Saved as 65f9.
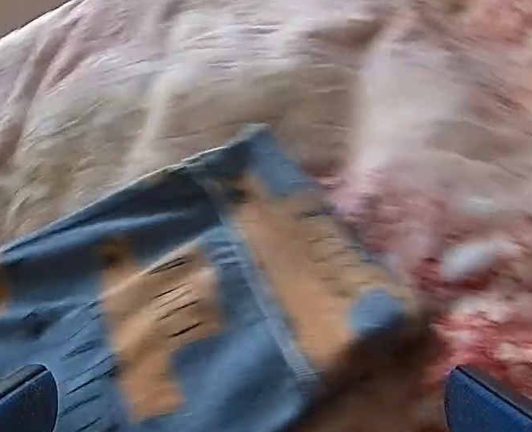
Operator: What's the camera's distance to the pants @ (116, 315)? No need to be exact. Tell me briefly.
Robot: About 21 centimeters.
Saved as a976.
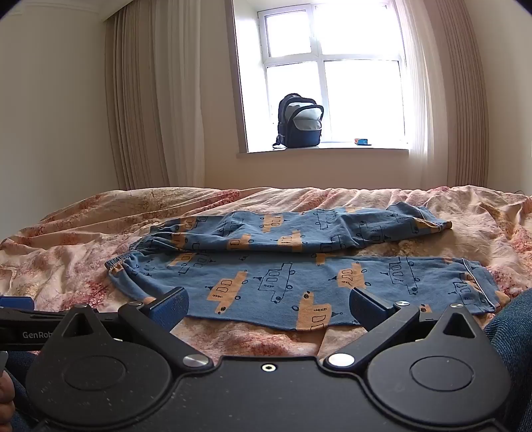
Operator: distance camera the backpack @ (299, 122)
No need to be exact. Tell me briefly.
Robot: About 183 centimeters from the camera.
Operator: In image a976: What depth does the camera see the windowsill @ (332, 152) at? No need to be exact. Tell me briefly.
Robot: Approximately 174 centimeters.
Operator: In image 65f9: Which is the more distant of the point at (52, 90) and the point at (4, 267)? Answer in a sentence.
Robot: The more distant is the point at (52, 90).
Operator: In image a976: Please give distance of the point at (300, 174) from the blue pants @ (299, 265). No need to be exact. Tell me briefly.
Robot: ~160 centimeters
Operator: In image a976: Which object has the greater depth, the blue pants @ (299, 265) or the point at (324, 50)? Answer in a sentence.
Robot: The more distant is the point at (324, 50).
